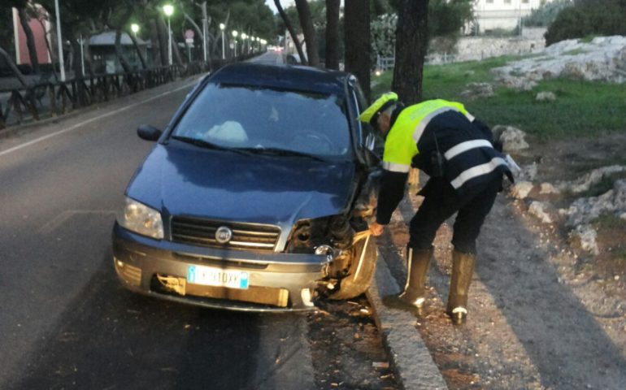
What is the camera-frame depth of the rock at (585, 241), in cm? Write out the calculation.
Opposite edges: (568, 236), (597, 236)
Real span parallel to the image plane ≈ 25.3 cm
Apparent span = 597 - 568 = 29 px
Focal length ≈ 710 px
Depth = focal length * real span / apparent span = 710 * 25.3 / 29 = 619.4 cm
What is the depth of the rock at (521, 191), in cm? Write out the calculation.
Opposite edges: (510, 189), (532, 189)
Real span parallel to the image plane ≈ 25.6 cm
Apparent span = 532 - 510 = 22 px
Depth = focal length * real span / apparent span = 710 * 25.6 / 22 = 826.2 cm
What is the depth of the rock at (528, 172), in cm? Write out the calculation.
Opposite edges: (519, 172), (537, 172)
Real span parallel to the image plane ≈ 22.2 cm
Apparent span = 537 - 519 = 18 px
Depth = focal length * real span / apparent span = 710 * 22.2 / 18 = 875.7 cm
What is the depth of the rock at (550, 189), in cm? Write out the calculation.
Opposite edges: (539, 191), (559, 191)
Real span parallel to the image plane ≈ 22.8 cm
Apparent span = 559 - 539 = 20 px
Depth = focal length * real span / apparent span = 710 * 22.8 / 20 = 809.4 cm
